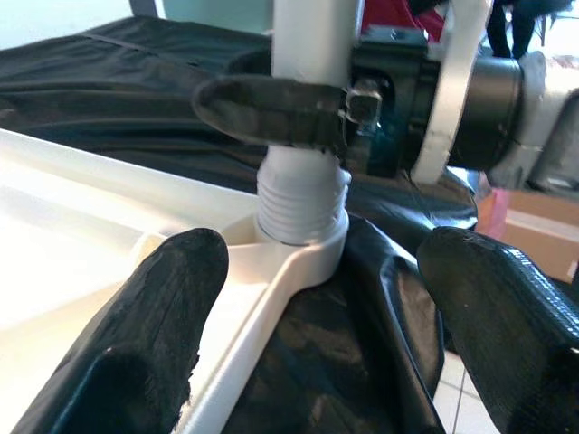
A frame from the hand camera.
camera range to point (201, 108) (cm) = 13.2
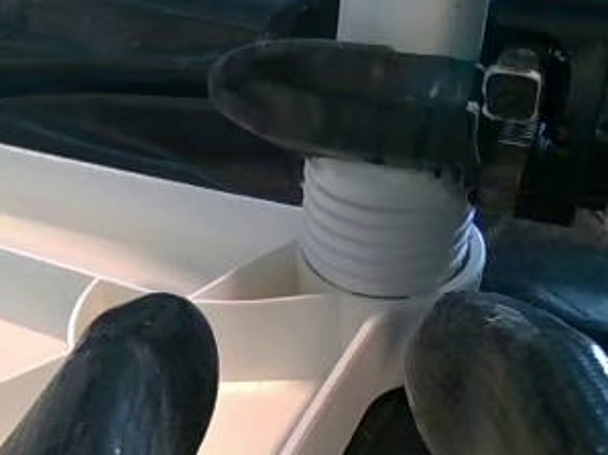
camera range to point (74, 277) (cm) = 27.3
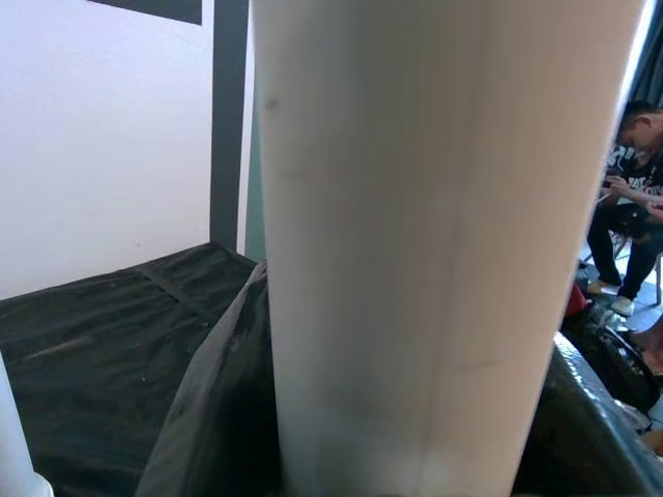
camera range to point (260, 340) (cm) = 6.4
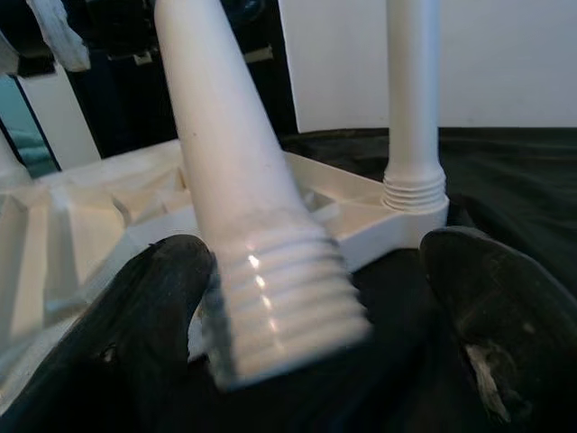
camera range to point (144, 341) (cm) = 6.4
